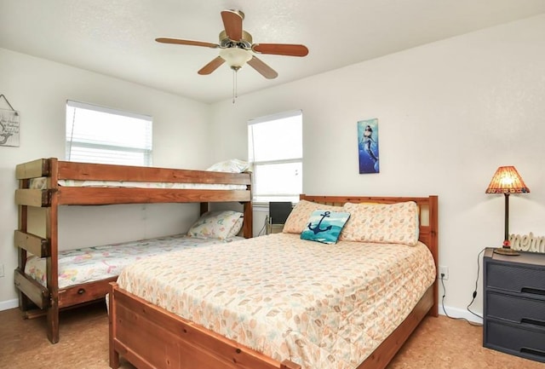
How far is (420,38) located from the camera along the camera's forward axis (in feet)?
8.49

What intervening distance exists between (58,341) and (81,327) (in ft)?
0.80

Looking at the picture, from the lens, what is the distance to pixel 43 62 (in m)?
2.94

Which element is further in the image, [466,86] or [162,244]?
[162,244]

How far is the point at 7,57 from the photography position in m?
2.75

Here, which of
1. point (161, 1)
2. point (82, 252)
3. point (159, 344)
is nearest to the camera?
point (159, 344)

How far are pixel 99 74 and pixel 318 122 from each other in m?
2.51

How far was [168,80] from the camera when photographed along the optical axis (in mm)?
3529

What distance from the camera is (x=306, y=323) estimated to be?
1.16 meters

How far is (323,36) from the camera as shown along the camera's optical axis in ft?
8.23

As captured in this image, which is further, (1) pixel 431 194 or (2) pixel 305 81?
(2) pixel 305 81

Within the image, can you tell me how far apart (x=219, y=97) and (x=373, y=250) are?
3045 mm

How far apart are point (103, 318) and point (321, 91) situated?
124 inches

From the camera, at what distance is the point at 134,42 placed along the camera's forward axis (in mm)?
2584

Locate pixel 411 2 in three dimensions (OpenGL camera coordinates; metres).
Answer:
(0.96, 1.25, -2.05)

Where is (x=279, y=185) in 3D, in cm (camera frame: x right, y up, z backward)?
(9, -1, -377)

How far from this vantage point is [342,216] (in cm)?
271

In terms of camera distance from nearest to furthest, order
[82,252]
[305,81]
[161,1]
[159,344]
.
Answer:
[159,344], [161,1], [82,252], [305,81]

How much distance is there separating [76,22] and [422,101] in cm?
297

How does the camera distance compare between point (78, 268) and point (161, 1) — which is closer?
point (161, 1)

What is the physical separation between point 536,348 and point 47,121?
175 inches

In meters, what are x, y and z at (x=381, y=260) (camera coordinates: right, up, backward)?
(0.70, -0.49, -1.91)

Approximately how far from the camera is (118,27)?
92.7 inches
